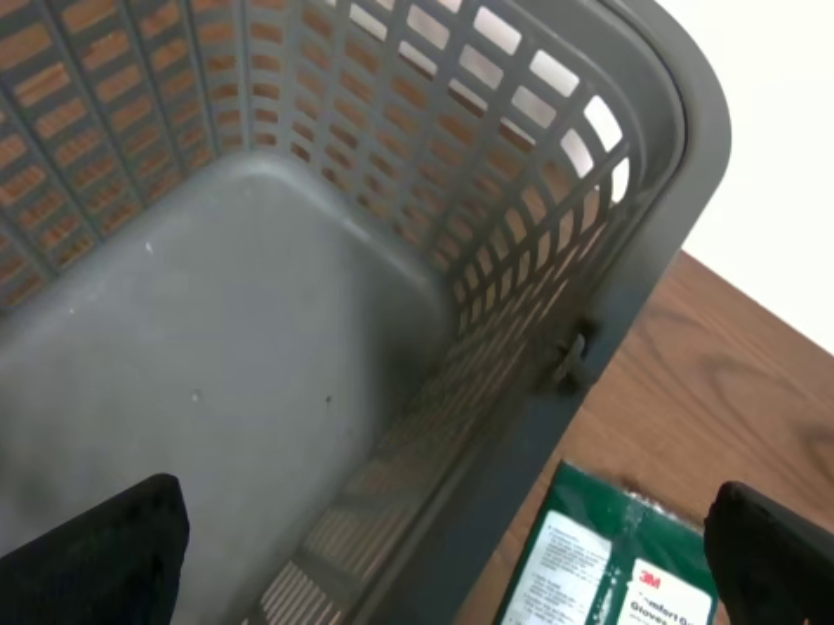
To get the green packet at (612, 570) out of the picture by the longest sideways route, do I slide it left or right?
Left.
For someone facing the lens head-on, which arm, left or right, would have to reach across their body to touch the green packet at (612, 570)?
Right.
